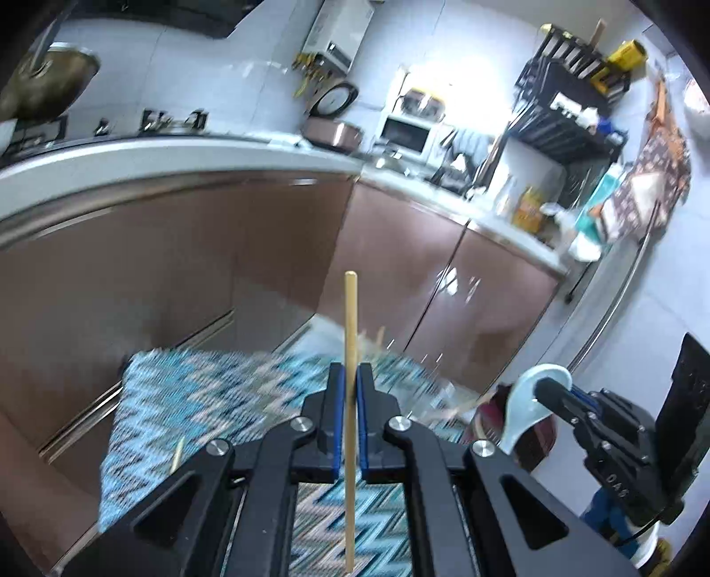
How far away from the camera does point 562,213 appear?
0.728 m

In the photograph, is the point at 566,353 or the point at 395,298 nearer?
the point at 566,353

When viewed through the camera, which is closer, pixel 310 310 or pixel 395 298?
pixel 395 298

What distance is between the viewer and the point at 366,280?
112.9 cm

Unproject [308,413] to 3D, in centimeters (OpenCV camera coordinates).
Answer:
(-1.5, 4.0, 8.9)

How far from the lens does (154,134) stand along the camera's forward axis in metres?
0.328

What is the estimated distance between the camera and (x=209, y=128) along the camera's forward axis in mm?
811

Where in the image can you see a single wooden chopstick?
(350, 320)

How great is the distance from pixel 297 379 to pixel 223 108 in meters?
1.054

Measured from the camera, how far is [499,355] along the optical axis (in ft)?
3.410

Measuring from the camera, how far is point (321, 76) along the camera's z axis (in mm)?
1104

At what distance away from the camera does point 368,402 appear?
0.315ft

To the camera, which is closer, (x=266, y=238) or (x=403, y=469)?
(x=403, y=469)

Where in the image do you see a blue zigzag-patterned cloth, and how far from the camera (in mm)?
(199, 400), 352 mm

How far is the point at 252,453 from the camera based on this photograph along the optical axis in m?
0.072

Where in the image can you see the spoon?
(530,400)

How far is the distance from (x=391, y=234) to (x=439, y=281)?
26.2cm

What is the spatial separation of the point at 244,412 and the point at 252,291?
37.9cm

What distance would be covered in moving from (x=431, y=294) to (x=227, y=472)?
3.459 ft

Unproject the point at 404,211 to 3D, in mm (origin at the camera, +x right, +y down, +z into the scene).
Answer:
(198, -324, 964)
